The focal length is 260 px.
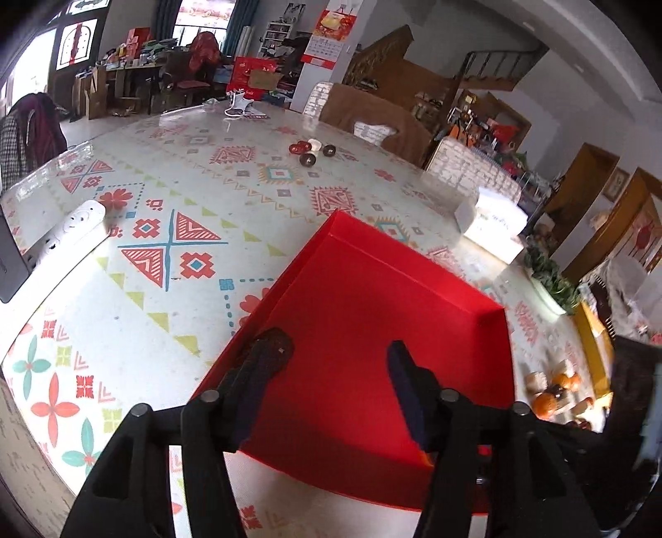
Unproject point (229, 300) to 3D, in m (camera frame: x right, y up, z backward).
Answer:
(-0.081, -0.017, -0.192)

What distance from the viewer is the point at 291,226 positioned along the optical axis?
27.9 cm

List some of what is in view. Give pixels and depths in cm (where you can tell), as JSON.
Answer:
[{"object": "white box", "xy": [492, 224], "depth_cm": 40.0}, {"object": "white power strip", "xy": [70, 228]}, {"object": "red open box", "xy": [372, 315], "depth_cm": 22.8}]

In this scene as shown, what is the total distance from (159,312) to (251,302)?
0.077m

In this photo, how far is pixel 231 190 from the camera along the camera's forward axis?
0.289 m

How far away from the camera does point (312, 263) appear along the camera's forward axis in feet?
0.805

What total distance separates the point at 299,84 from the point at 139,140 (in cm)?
244.0

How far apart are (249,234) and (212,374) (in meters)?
0.162

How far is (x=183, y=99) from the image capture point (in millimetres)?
2126

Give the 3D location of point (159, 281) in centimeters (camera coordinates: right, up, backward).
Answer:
(-14.3, -0.2, -17.8)

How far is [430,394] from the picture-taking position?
78 millimetres

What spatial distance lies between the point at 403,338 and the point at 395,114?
2.807ft

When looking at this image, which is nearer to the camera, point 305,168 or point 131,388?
point 131,388

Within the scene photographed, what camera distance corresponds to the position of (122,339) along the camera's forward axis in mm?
135

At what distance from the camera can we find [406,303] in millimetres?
253

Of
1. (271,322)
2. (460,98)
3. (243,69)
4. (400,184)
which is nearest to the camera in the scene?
(271,322)

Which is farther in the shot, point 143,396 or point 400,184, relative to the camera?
point 400,184

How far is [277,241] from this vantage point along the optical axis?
10.08 inches
